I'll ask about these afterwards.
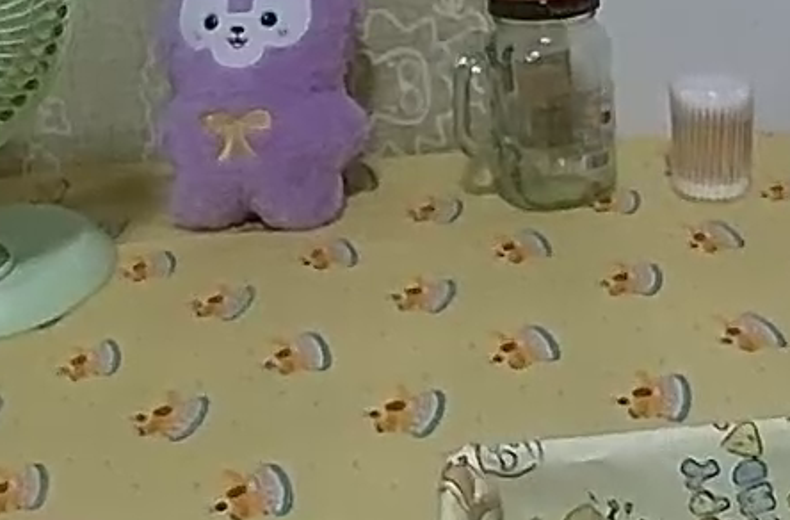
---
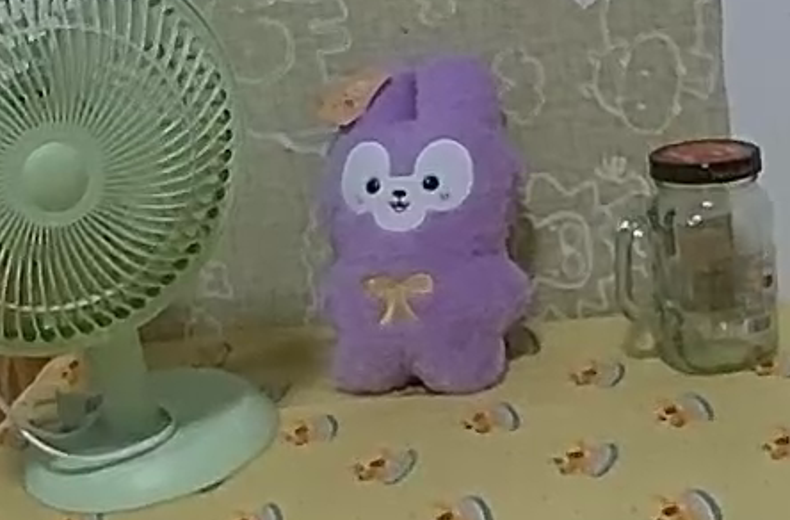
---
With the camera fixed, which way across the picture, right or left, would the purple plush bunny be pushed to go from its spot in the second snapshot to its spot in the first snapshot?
left

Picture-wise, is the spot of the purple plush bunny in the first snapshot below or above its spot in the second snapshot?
above

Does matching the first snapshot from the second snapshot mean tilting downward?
yes

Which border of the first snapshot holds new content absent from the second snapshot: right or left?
right

